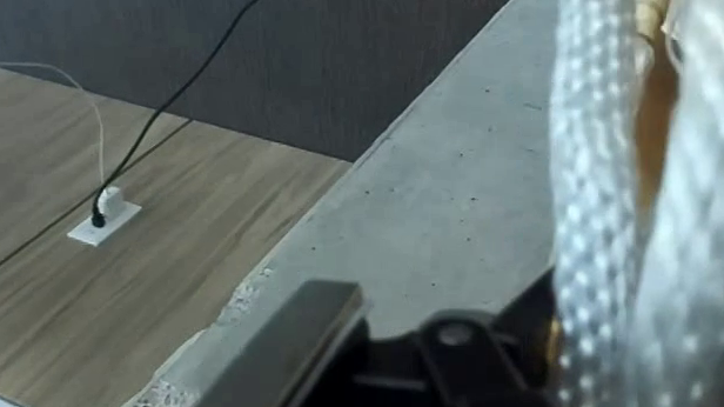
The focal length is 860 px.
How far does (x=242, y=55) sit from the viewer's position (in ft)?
6.875

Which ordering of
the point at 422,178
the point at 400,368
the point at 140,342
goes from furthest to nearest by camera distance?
the point at 140,342, the point at 422,178, the point at 400,368

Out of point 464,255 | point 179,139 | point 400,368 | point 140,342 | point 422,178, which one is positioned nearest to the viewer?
point 400,368

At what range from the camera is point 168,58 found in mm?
2229

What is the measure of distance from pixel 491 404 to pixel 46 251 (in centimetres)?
203.9

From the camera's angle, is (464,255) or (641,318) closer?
(641,318)

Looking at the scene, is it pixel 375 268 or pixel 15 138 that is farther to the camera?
pixel 15 138

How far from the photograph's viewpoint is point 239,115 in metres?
2.211

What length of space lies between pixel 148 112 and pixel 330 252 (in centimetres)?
166.2

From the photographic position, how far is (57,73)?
8.184 ft

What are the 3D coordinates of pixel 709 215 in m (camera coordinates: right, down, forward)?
(0.051, 0.002, 0.123)

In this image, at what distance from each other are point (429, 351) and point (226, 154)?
2112mm

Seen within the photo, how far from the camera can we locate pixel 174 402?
68.8cm

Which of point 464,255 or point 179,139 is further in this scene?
point 179,139

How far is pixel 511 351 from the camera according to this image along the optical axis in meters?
0.126

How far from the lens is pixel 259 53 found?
2065 mm

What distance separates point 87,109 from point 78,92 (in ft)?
0.310

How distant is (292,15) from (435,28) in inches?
14.14

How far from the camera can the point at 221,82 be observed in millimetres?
2181

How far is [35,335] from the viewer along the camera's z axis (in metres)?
1.810

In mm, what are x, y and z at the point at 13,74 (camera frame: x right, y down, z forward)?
(-1036, -385, 2671)

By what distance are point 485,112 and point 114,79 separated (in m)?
1.600

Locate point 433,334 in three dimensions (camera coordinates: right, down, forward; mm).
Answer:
(10, 19, 126)
